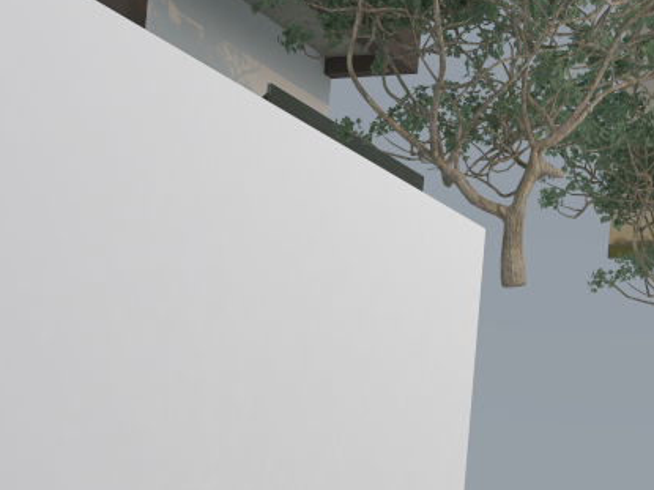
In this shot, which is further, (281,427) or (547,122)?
(547,122)

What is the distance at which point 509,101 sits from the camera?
10.4 meters

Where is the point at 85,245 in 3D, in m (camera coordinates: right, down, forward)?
(-0.78, 0.00, 4.58)

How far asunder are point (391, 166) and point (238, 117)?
26.9 ft

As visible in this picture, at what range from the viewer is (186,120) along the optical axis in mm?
5125

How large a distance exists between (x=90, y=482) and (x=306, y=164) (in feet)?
6.20

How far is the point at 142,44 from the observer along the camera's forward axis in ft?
16.1

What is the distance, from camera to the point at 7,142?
4256 mm

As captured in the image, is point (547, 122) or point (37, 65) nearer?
point (37, 65)

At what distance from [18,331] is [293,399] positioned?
5.86ft

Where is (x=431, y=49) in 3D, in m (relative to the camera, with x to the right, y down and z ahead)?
(0.80, -1.47, 10.93)

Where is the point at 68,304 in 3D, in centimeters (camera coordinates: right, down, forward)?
(-83, 19, 449)

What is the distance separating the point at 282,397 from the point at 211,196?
96 centimetres

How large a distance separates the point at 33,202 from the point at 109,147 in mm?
440

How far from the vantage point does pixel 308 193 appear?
594cm

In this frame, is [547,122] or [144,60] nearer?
[144,60]

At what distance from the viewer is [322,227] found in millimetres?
6059

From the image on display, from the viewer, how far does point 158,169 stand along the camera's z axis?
496cm

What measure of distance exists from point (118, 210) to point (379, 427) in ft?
7.45

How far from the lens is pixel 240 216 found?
5.45 meters

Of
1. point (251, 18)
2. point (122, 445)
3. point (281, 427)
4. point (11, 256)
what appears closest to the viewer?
point (11, 256)

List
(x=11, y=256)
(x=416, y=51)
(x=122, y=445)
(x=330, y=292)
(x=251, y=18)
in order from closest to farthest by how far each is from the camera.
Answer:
(x=11, y=256) < (x=122, y=445) < (x=330, y=292) < (x=416, y=51) < (x=251, y=18)

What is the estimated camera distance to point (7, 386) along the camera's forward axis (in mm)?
4221
